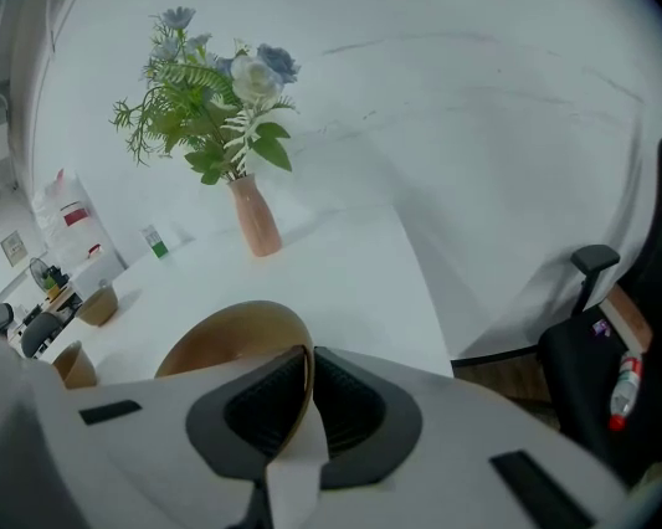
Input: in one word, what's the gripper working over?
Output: table
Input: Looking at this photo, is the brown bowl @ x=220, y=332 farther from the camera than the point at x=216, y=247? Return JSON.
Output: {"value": false}
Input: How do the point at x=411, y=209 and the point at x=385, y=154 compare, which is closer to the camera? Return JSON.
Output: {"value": "point at x=385, y=154"}
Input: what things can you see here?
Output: bowls, a vase of flowers, a table, a chair, a bottle, a gripper
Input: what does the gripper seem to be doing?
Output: it seems to be gripping the rim of a brown bowl to pick it up or move it.
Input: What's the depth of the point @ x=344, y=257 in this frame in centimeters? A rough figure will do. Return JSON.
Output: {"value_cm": 26}
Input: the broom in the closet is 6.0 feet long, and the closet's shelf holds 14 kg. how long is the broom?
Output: 6.0 feet
